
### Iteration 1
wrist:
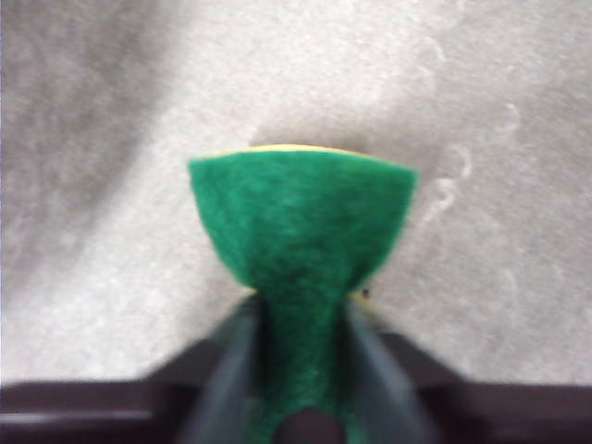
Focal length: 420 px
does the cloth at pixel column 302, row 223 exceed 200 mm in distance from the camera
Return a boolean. False
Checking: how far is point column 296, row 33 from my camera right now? 152 mm.
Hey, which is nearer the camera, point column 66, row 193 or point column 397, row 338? Point column 397, row 338.

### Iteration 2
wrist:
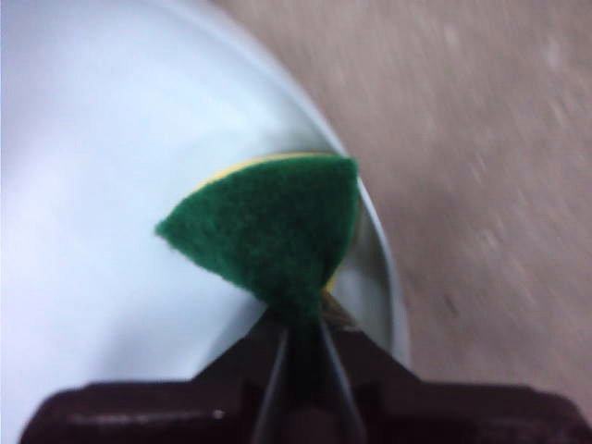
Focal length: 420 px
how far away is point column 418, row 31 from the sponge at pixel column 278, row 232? 216 mm.
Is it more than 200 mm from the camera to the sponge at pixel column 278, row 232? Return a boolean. False
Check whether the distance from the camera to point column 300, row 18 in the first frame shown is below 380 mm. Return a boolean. True
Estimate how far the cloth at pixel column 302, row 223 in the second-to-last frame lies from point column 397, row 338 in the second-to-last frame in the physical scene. 43 mm.
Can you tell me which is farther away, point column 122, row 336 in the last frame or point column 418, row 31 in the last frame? Point column 418, row 31 in the last frame.
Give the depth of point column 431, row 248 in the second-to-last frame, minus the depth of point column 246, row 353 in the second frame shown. 55 mm.
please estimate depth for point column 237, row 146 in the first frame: 151 mm.
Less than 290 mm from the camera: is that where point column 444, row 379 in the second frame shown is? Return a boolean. True
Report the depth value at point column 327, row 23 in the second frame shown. 264 mm.
